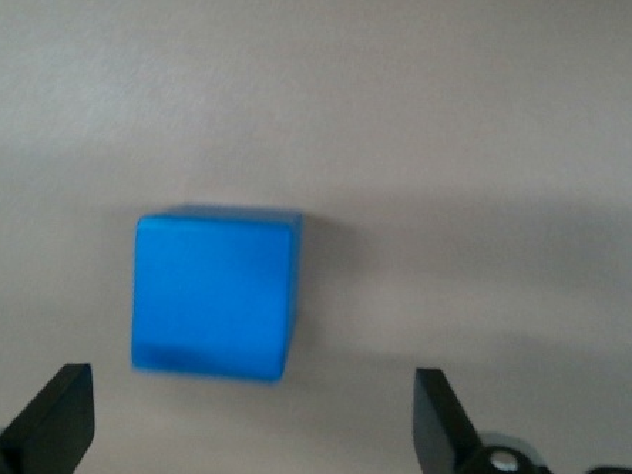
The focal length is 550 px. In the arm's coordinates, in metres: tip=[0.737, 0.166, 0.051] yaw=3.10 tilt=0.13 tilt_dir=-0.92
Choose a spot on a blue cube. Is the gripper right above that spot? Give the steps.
Blue cube: at (217, 293)
Going straight down, the gripper lands at: (262, 372)
Offset right in the image ≈ -0.014 m
Offset up in the image ≈ 0.024 m
Image right, in the arm's axes = (cos(yaw), sin(yaw)) = (cos(3.10), sin(3.10)) = (-0.999, 0.042)
Image up, in the arm's axes = (-sin(yaw), cos(yaw)) = (-0.042, -0.999)
Move = offset right · image right + offset up · image up = -0.014 · (-0.999, 0.042) + 0.024 · (-0.042, -0.999) = (0.013, -0.025) m
Target = tip + move = (0.737, 0.166) + (0.013, -0.025) = (0.750, 0.141) m
Length of the move = √(0.013² + (-0.025)²) = 0.028 m
Lined up (within 0.02 m)? 0.028 ≥ 0.02, so no
